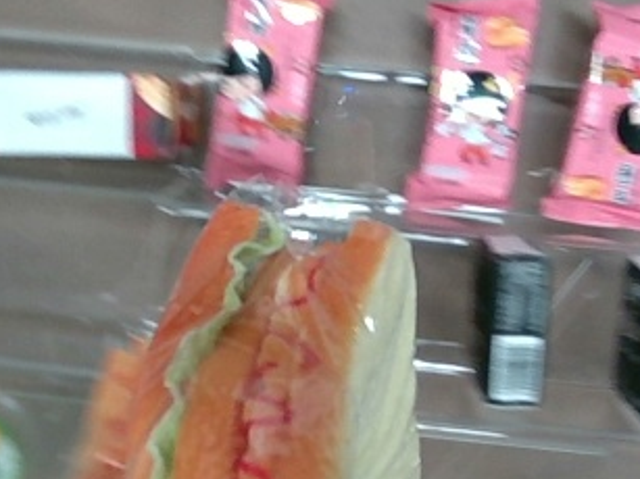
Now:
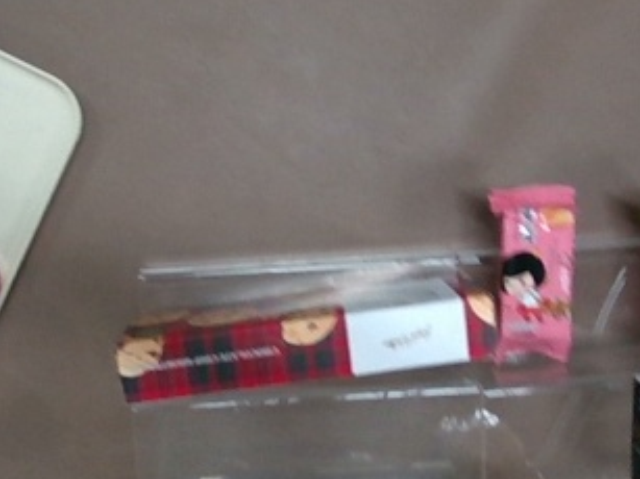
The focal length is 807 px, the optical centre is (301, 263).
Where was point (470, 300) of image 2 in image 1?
[137, 80]
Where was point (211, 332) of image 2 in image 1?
out of view
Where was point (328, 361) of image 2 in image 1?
out of view
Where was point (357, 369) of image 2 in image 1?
out of view
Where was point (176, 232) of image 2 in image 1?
out of view
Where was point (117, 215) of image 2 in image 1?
out of view
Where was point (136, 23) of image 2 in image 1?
out of view
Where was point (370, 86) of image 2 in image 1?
out of view
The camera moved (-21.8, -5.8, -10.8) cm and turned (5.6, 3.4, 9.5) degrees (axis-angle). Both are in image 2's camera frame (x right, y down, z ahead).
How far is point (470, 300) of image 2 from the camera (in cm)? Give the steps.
Same point in image 1: (137, 80)
Lens distortion: small
With the camera's turn undone = (137, 80) rotated by (-5.6, -3.4, -9.5) degrees = (68, 192)
Disparity in x = 68 - 470 = -402 px
Pixels from centre = 68 - 301 = -233 px
Depth = (focal length · move right - pixels from centre · move ahead) / disparity = (807 · (-21.8) - (-233) · (-10.8)) / (-402) = (-17592.6 - 2516.4) / (-402) = -20109 / (-402) = 50.0 cm
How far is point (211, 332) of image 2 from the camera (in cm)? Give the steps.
Same point in image 1: out of view, so can't triangulate
Depth ≈ 50.1 cm
